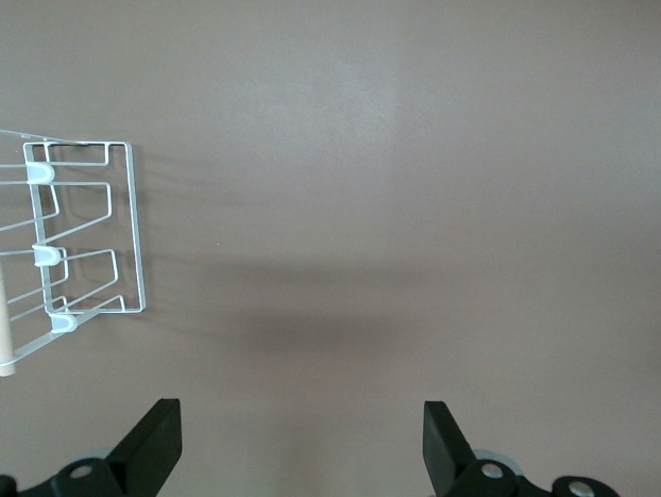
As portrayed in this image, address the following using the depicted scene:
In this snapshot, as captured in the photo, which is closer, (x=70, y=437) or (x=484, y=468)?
(x=484, y=468)

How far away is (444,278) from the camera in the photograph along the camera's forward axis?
22.20 inches

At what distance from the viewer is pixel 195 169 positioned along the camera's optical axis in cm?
53.2

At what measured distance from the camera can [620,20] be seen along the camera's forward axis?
0.506m

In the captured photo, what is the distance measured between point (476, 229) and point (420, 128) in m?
0.154

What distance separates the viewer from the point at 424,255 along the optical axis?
1.830ft

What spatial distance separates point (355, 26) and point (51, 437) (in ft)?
2.344

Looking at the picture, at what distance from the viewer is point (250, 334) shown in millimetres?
576

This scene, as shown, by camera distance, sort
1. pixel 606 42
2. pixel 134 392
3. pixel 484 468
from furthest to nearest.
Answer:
pixel 134 392, pixel 606 42, pixel 484 468

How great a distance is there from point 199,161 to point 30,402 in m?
0.433

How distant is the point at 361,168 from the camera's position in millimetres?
535

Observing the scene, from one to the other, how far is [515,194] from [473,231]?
73 mm

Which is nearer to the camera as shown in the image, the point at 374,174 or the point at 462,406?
the point at 374,174

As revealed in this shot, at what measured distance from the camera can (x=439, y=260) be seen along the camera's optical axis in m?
0.559

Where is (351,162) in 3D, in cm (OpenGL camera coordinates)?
(2.7, 11.1, -53.3)

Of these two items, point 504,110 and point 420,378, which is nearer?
point 504,110

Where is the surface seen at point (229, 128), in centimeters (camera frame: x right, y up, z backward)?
(-12.9, 15.3, -52.3)

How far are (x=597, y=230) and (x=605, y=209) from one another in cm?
3.0

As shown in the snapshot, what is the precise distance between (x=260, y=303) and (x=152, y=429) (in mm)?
442

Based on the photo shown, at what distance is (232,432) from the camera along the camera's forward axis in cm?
60.4

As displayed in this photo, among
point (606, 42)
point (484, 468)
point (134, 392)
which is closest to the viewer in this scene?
point (484, 468)

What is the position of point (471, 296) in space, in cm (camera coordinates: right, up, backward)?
(19.5, -6.6, -56.9)

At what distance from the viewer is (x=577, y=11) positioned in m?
0.503
